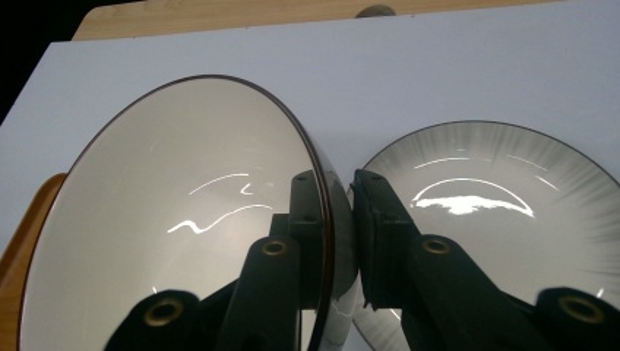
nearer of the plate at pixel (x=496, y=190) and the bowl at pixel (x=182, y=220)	The bowl
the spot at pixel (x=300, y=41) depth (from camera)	35.6 centimetres
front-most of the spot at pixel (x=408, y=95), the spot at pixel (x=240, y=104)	The spot at pixel (x=240, y=104)
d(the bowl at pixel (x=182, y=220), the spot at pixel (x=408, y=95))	21.8 centimetres
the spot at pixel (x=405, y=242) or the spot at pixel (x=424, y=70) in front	The spot at pixel (x=405, y=242)
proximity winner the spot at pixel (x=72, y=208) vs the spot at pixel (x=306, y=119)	The spot at pixel (x=72, y=208)
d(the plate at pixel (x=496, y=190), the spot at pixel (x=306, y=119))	17.6 centimetres
